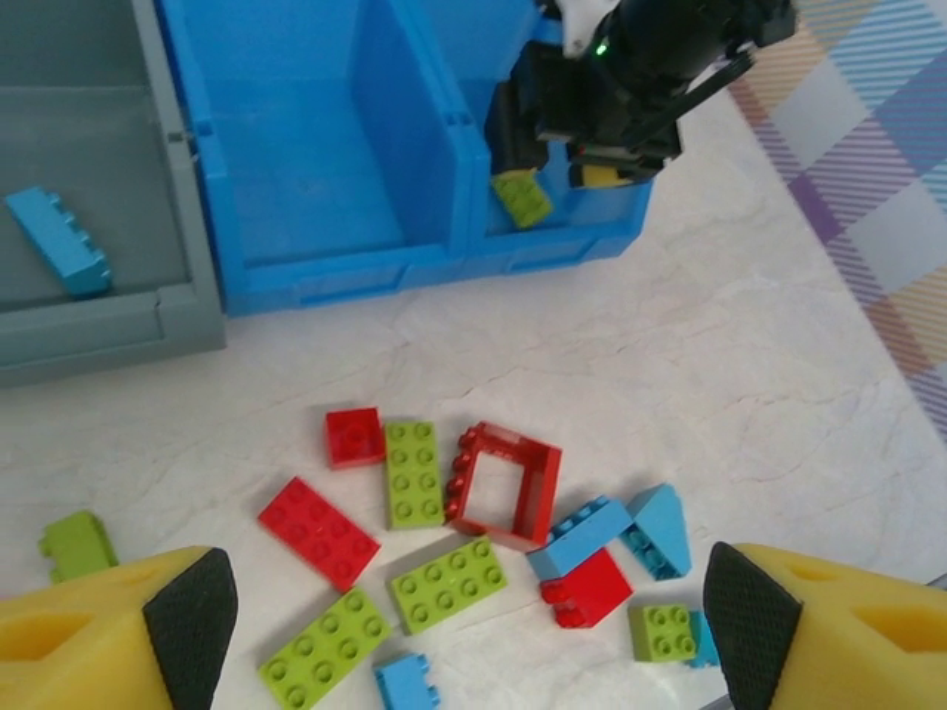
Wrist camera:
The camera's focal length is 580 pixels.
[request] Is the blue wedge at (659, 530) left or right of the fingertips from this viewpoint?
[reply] Right
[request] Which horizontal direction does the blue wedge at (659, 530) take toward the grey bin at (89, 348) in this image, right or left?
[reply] Left
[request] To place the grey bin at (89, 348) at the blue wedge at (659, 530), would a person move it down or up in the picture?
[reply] Down
